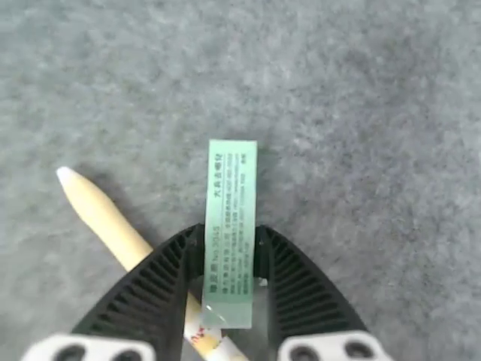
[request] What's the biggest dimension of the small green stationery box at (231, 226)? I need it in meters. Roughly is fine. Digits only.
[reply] 0.06
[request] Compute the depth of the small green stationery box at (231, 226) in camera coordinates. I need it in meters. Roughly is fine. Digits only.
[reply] 0.12
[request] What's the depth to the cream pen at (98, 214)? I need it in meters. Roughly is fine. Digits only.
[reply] 0.12
